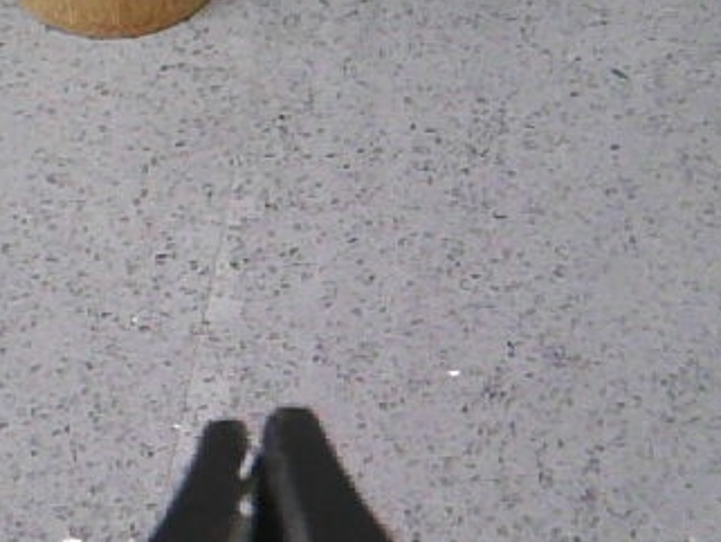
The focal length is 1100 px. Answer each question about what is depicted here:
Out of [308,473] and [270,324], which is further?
[270,324]

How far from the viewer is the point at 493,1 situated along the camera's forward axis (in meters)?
0.40

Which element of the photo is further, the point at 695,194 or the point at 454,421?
the point at 695,194

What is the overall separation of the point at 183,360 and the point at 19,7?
0.15 metres

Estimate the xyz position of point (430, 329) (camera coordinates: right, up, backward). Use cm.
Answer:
(2.0, -1.6, -32.0)

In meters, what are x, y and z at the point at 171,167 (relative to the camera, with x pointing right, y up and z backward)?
(-0.059, 0.032, -0.343)

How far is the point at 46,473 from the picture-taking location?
28.5 cm

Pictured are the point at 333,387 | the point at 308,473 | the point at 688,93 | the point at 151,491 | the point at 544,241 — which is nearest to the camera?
the point at 308,473

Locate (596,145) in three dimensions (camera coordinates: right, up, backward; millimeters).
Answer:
(76, 41, -364)

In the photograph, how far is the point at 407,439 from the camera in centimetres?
30.1

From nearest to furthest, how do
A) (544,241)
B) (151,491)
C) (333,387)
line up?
(151,491) → (333,387) → (544,241)

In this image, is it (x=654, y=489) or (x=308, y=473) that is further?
(x=654, y=489)

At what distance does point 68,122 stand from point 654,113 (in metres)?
0.19

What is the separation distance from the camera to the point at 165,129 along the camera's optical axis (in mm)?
351

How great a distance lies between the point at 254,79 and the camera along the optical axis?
1.204 feet

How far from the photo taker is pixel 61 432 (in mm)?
292

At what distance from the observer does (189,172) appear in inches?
13.50

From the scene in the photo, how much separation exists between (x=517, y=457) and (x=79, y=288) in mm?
130

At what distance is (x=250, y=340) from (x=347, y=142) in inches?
3.12

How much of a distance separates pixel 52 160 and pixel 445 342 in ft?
0.44

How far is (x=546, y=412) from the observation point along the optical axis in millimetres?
310

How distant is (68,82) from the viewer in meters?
0.36

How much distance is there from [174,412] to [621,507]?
0.12 m
